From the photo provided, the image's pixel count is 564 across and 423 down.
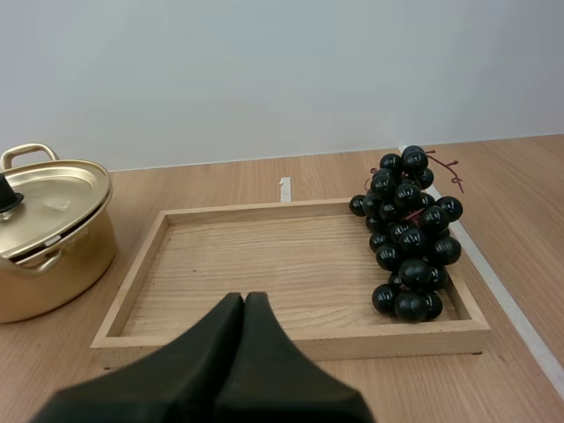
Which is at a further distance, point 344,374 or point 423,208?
point 423,208

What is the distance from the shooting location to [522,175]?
1.275 feet

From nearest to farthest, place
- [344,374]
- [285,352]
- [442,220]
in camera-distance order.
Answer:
1. [285,352]
2. [344,374]
3. [442,220]

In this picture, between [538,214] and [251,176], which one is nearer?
[538,214]

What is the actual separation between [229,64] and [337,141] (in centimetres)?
17.2

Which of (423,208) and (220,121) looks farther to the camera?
(220,121)

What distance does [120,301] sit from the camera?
257mm

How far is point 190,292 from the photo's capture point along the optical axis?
0.279m

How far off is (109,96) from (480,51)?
45.7 centimetres

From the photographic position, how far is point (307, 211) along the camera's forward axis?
1.130 feet

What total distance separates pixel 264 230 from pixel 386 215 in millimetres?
118

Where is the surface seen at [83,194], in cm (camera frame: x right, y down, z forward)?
(-18.1, -1.9, 30.5)

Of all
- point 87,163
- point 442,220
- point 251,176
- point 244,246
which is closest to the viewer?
point 442,220

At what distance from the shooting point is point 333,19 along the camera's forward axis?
380mm

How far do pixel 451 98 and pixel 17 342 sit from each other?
0.519m

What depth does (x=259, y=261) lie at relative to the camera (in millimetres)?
302

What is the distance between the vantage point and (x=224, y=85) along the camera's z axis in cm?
42.3

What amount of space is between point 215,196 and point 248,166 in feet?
0.249

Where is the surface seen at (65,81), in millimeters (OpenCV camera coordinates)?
(-270, -165, 418)

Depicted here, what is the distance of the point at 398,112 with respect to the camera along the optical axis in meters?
0.445

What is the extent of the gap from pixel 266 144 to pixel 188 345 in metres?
0.417

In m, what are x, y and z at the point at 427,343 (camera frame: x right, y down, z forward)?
(0.093, 0.083, 0.219)

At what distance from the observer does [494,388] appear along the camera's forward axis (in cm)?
20.5
